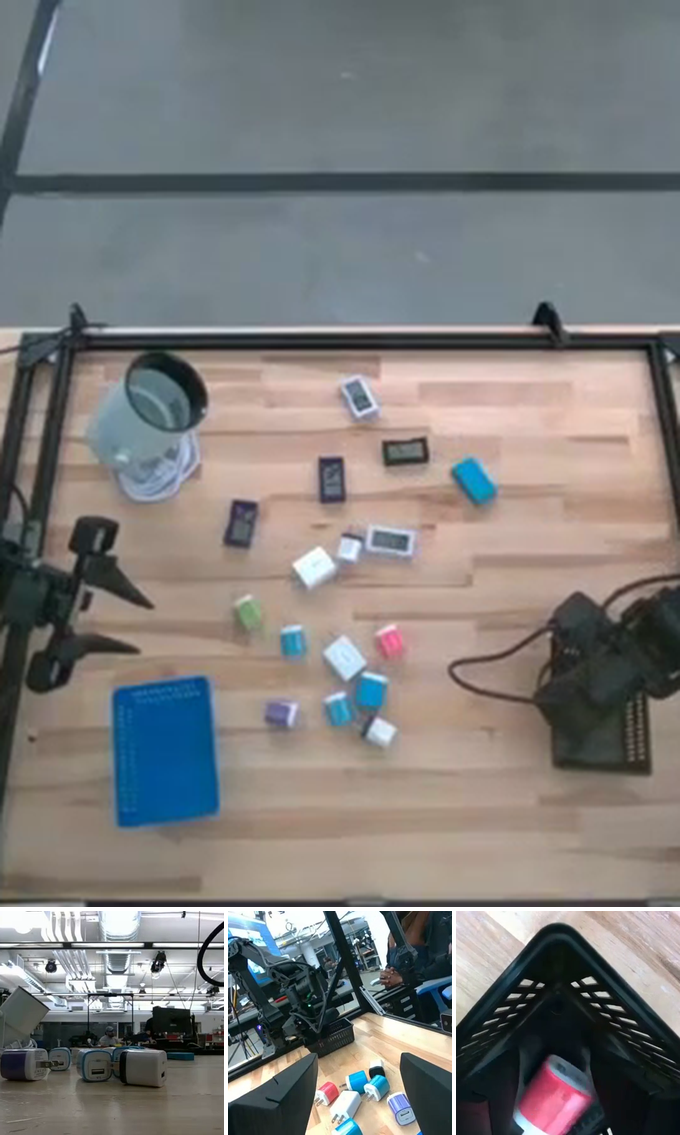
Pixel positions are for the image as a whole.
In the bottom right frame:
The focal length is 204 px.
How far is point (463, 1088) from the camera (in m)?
0.063
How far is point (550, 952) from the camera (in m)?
0.065
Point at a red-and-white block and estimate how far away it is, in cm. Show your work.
Location: (557, 1094)
Edge pixels: (528, 1087), (577, 1119)
Span in the image = √((577 − 528)² + (1119 − 1087)²) = 59 px
Real span ≈ 3.0 cm
Distance from the camera = focal length × real span / span in the image = 204 × 3.0 / 59 = 10.4 cm
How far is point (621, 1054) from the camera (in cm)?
12.0
